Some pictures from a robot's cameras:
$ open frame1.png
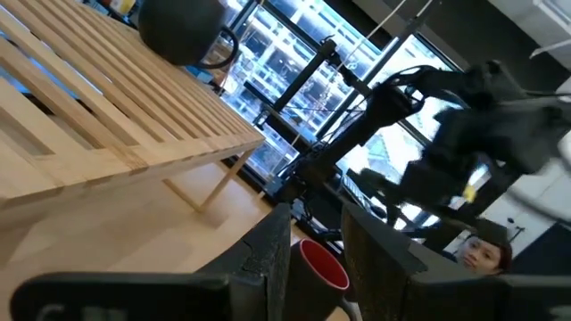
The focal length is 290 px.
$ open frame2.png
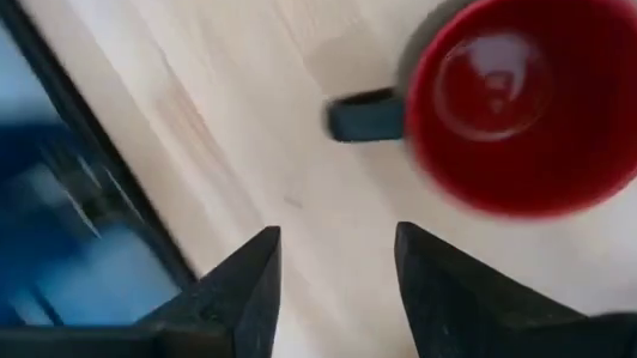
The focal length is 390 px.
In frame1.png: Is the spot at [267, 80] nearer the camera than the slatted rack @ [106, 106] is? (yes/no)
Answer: No.
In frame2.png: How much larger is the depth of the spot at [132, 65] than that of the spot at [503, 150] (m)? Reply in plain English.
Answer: Something like 0.07 meters.
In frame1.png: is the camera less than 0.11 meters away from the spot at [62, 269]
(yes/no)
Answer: No.
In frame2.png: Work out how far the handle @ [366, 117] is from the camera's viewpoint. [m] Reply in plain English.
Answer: Maybe 0.25 meters.
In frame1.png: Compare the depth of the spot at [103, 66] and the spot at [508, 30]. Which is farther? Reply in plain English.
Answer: The spot at [508, 30] is further away.
